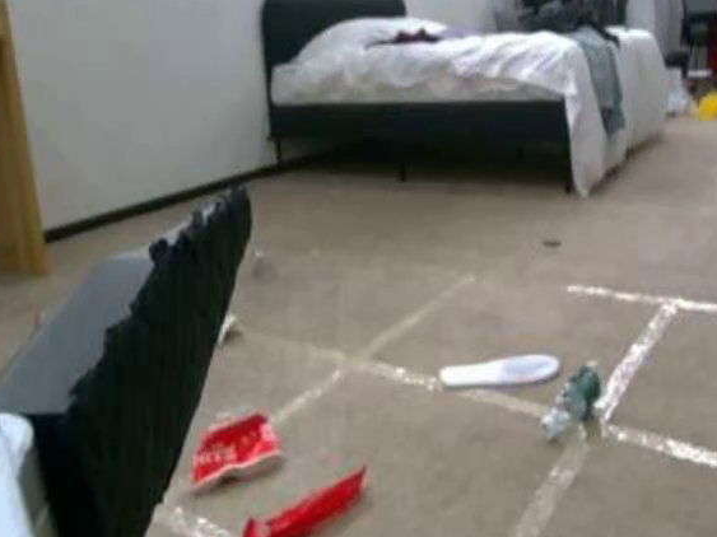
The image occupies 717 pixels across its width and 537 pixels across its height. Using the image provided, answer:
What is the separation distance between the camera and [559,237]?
2210 millimetres

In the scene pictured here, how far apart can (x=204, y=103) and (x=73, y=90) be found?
0.694 meters

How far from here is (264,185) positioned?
3696 millimetres

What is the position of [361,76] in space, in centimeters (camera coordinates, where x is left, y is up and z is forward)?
(-2.1, 80.0, 343.2)

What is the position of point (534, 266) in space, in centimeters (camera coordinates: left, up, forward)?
(-57.8, 0.4, 197.9)

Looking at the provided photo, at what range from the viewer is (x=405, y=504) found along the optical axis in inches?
42.24

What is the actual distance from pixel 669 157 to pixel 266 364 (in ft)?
8.504

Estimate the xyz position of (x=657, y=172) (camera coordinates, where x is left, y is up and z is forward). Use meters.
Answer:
(-1.491, 0.357, 2.892)

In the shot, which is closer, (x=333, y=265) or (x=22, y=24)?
(x=333, y=265)

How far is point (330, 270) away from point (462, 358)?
818 millimetres

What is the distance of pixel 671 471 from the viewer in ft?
3.334

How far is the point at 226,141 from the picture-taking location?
144.95 inches

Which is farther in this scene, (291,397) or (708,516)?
(291,397)

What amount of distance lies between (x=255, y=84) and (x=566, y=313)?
265.7 centimetres

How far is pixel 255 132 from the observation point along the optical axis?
3.841m

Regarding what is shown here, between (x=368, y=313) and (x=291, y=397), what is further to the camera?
(x=368, y=313)

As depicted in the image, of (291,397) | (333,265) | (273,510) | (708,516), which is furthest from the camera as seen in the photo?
(333,265)

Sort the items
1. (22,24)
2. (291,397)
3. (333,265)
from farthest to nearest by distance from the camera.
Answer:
1. (22,24)
2. (333,265)
3. (291,397)

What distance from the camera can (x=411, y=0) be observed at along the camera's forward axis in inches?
193.31

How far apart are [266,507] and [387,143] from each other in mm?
3138

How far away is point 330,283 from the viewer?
6.873ft

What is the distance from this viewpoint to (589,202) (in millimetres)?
2578

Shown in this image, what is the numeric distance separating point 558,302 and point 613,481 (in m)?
0.726
